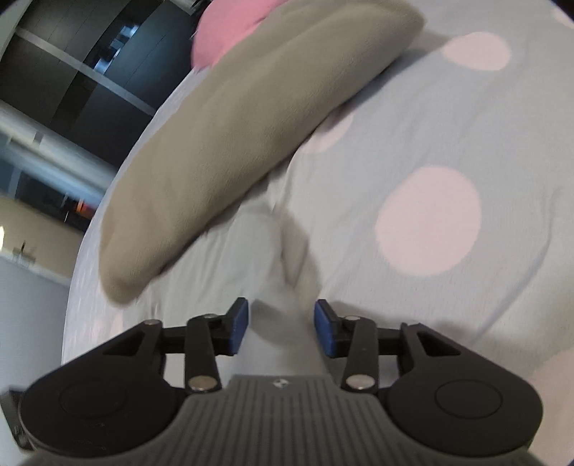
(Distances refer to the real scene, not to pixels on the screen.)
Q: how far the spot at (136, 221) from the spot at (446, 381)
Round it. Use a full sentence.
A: The real-world distance between the spot at (136, 221) and the spot at (446, 381) is approximately 37 cm.
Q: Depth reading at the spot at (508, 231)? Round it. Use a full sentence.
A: From the look of it, the spot at (508, 231) is 11 cm from the camera.
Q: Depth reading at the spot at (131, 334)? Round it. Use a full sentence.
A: The z-distance from the camera to the spot at (131, 334) is 8 cm.
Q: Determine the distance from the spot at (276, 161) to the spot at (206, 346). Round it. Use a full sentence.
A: A straight line from the spot at (276, 161) to the spot at (206, 346) would be 22 cm long.
